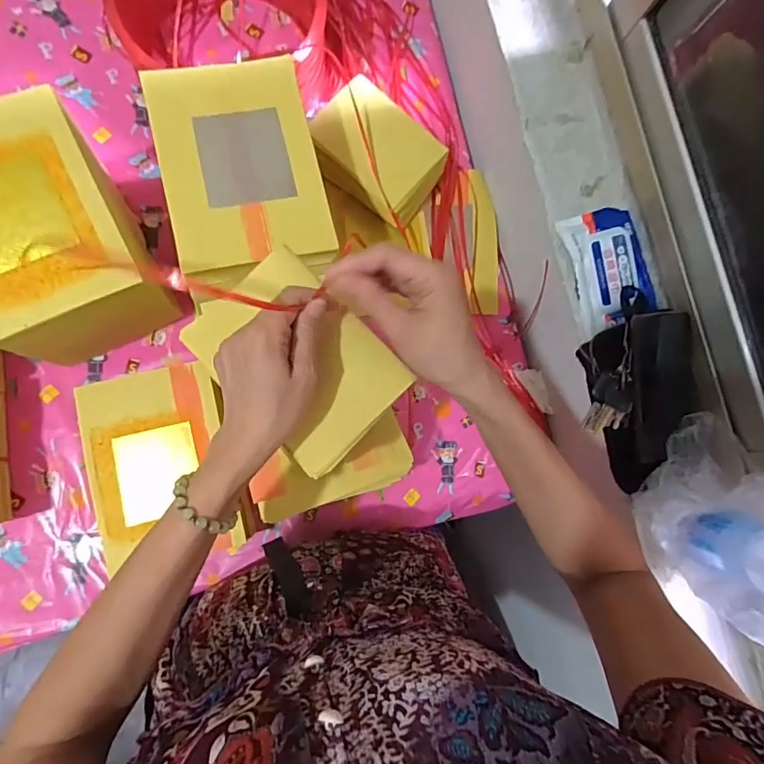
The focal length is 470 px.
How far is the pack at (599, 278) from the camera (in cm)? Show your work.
Edges: (587, 212), (620, 322)
True span ≈ 14.3 cm
Span in the image = √((620 - 587)² + (322 - 212)²) = 115 px
Distance from the camera = focal length × true span / span in the image = 470 × 14.3 / 115 = 58.4 cm
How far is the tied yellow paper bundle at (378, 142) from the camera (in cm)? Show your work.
Edges: (322, 108), (428, 199)
True span ≈ 19.7 cm
Span in the image = √((428 - 322)² + (199 - 108)²) = 140 px
Distance from the camera = focal length × true span / span in the image = 470 × 19.7 / 140 = 66.1 cm
